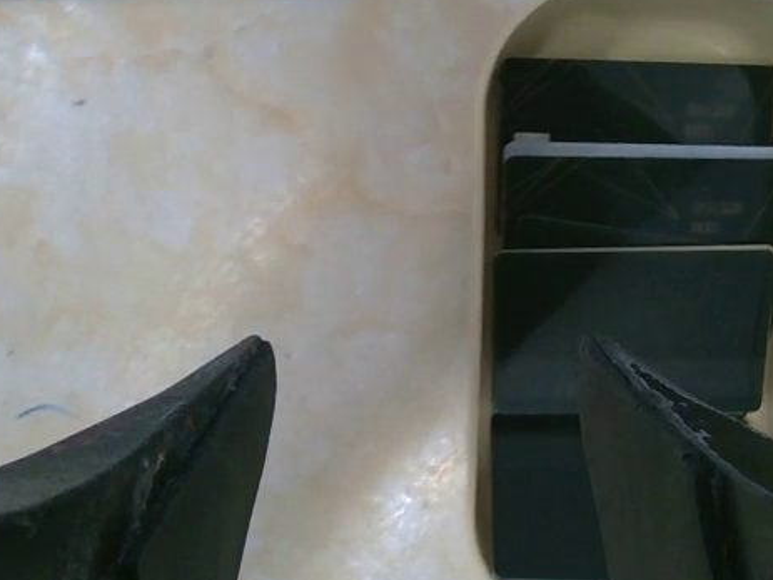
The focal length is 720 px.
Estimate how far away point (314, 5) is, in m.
0.236
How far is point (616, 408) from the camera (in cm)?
11.7
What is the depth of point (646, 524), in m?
0.100
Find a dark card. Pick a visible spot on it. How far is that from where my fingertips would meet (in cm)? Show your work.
Where the fingertips would meet: at (425, 349), depth ≈ 14.9 cm
Dark card: at (578, 101), depth ≈ 22.1 cm
Ahead = object depth − fingertip depth = 22.1 − 14.9 = 7.2 cm
Right of the fingertips ≈ 4.5 cm
Down from the fingertips ≈ -6.6 cm
Distance = √(ahead² + right² + down²) = √(7.2² + 4.5² + (-6.6)²) = 10.8 cm
